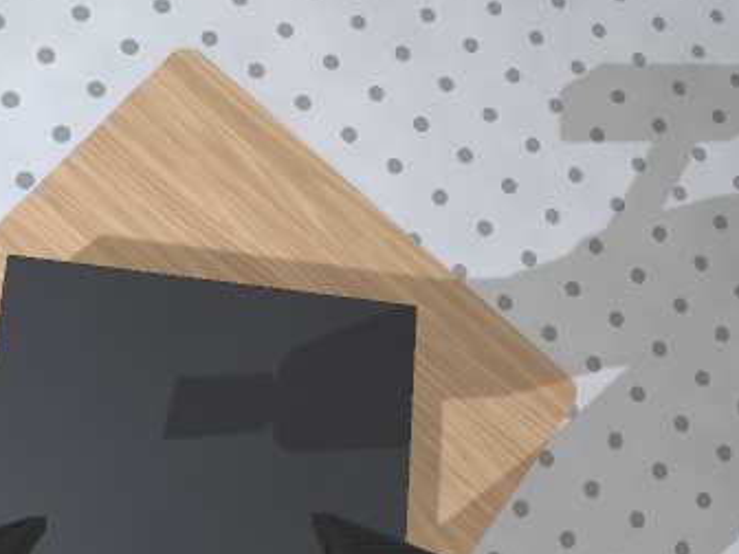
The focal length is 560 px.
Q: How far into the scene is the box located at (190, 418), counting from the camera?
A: 8.6 inches
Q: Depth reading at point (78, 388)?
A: 8.1 inches
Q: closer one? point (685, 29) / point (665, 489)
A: Point (665, 489)
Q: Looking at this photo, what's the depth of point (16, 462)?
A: 7.4 inches
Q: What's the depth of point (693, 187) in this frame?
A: 16.9 inches
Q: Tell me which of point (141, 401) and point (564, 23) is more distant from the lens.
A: Point (564, 23)
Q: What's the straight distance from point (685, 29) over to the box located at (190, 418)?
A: 16.7 inches
